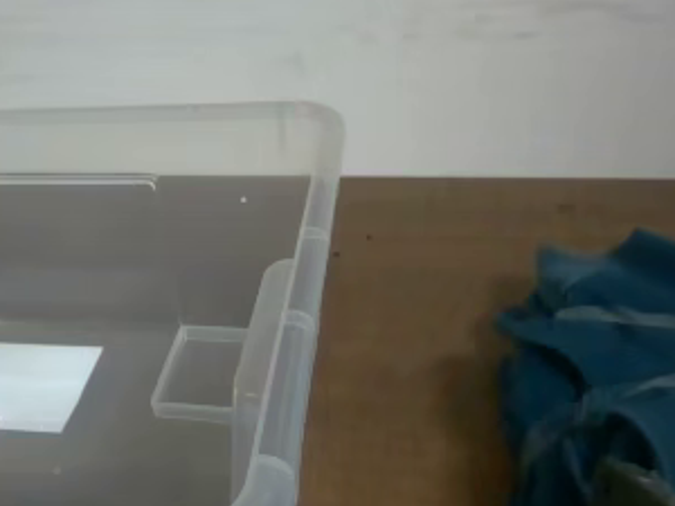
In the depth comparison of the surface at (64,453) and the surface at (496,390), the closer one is the surface at (64,453).
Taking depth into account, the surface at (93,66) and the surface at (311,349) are 48.0cm apart.
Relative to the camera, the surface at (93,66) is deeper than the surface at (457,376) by 19.7cm.
